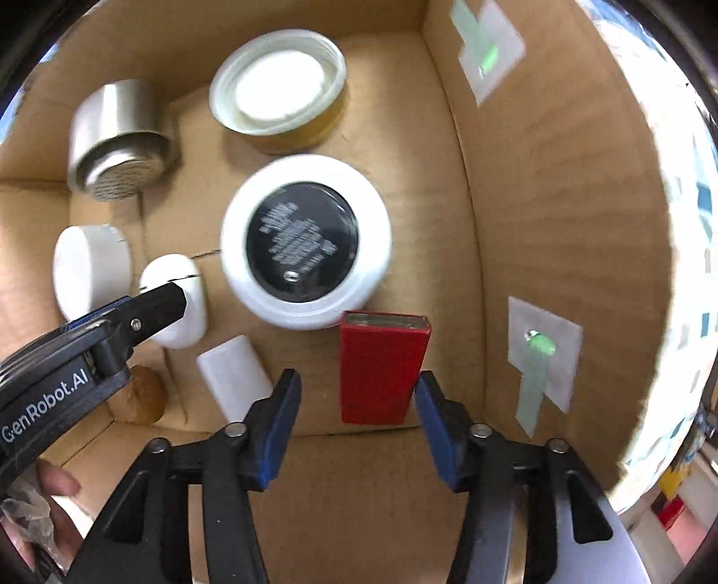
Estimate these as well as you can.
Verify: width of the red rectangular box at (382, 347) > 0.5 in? yes
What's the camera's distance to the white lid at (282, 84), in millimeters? 88 mm, roughly.
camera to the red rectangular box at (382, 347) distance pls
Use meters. Approximately 0.096 m.
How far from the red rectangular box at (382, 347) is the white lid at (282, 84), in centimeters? It's about 11.8 cm.
